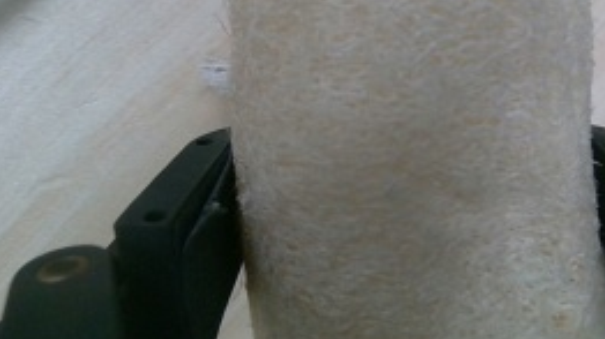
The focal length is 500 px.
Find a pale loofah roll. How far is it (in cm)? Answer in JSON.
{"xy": [412, 171], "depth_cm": 6.8}
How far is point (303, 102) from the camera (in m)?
0.07
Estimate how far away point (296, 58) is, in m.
0.07
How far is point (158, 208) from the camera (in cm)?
6.9
